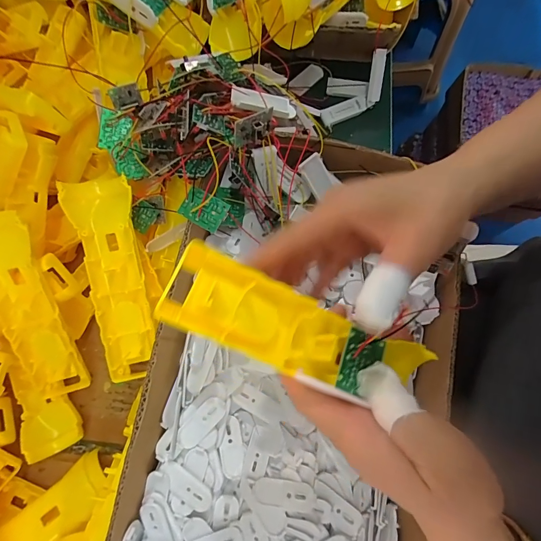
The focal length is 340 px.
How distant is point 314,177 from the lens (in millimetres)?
296

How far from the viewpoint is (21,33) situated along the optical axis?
1.106ft

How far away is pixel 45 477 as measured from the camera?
0.322m

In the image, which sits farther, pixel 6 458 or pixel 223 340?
pixel 6 458

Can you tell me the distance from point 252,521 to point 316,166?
0.978 ft

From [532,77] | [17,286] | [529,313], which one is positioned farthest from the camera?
[532,77]

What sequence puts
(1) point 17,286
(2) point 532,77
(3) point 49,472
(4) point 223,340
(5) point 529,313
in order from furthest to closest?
(2) point 532,77 → (3) point 49,472 → (1) point 17,286 → (5) point 529,313 → (4) point 223,340

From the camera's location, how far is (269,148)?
281mm

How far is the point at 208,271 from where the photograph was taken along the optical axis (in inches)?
7.27

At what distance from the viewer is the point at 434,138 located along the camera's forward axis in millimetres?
923

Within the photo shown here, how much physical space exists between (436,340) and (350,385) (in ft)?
0.454

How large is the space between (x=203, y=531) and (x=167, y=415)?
0.093 m

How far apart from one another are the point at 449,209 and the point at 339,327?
0.291ft

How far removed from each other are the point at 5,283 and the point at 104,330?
87mm

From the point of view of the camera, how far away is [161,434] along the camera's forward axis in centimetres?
28.6

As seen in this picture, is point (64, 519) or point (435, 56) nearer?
point (64, 519)

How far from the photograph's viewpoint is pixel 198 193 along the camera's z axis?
0.903 ft

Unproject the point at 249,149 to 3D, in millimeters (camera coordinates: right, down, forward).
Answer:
(-17, -99, 279)

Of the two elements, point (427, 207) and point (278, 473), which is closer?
point (427, 207)

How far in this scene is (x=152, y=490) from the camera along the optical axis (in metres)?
0.276

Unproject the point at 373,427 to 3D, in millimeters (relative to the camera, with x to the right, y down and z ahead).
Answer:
(52, 80, 172)

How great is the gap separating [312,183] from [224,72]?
0.125 meters

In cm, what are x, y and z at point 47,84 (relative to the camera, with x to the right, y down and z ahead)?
(-21.8, -18.1, 33.2)
